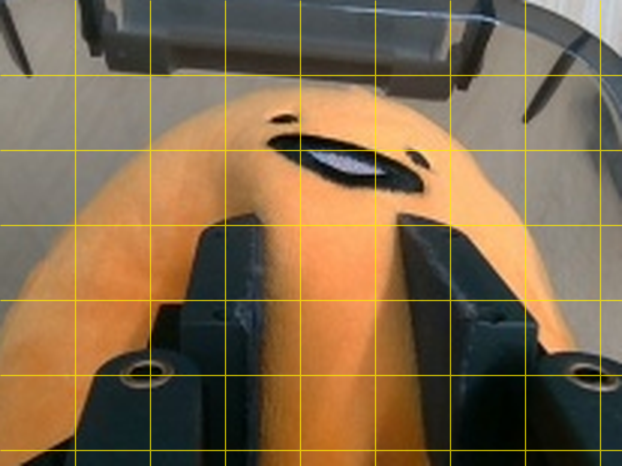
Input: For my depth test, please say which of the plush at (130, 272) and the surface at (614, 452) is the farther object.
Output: the plush at (130, 272)
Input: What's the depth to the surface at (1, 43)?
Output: 14.8 centimeters
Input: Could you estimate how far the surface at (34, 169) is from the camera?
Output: 17.7 centimeters
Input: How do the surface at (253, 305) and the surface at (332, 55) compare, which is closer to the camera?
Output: the surface at (253, 305)
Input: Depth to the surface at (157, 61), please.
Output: 16.8 centimeters
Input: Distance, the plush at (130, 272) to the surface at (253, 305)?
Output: 4.1 centimeters
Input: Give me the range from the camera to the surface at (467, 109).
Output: 17.4 centimeters
